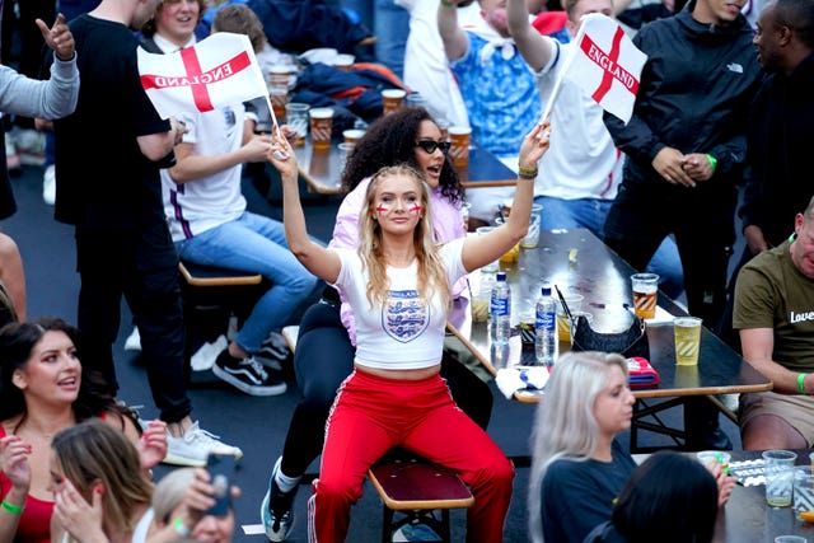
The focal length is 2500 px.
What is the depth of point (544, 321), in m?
9.770
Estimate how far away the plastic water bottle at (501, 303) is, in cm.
1001.3
